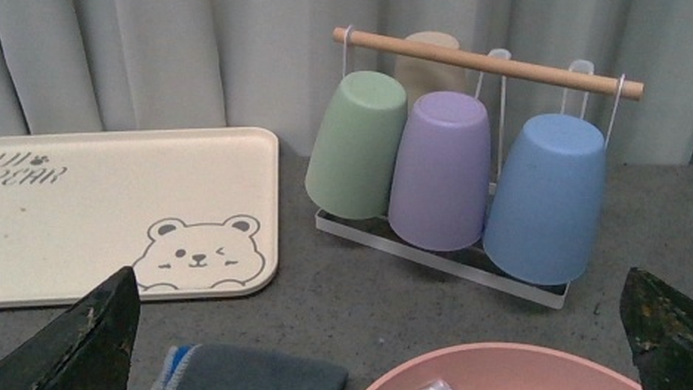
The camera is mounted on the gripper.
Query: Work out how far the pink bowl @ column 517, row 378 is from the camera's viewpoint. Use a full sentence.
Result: The camera is separated from the pink bowl @ column 517, row 378 by 12.6 inches.
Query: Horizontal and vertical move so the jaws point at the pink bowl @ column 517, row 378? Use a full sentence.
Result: The gripper is lined up with the pink bowl @ column 517, row 378 once it moves 3.9 inches right and 7.8 inches down.
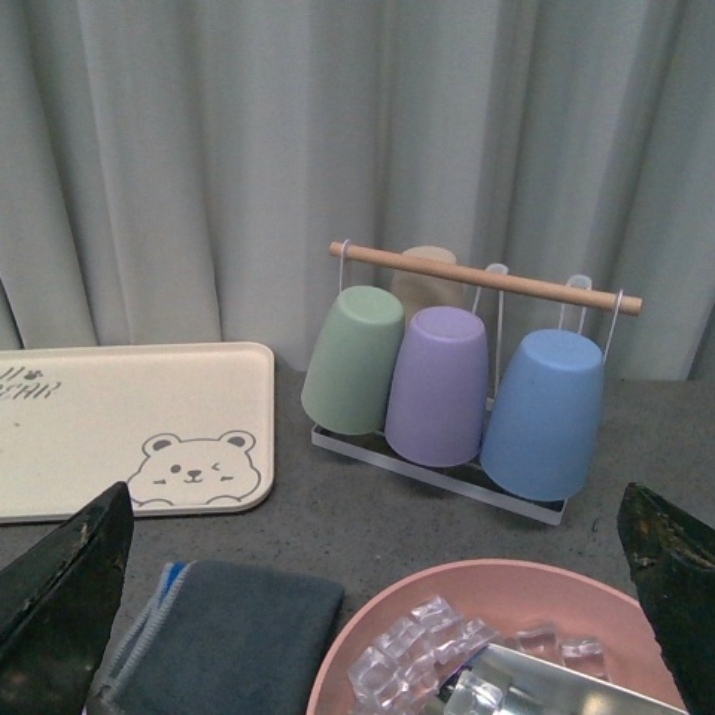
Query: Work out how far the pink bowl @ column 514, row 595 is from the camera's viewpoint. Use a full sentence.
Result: The camera is separated from the pink bowl @ column 514, row 595 by 12.6 inches.
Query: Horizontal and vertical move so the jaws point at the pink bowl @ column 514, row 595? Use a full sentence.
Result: The gripper is lined up with the pink bowl @ column 514, row 595 once it moves 3.9 inches right and 7.8 inches down.
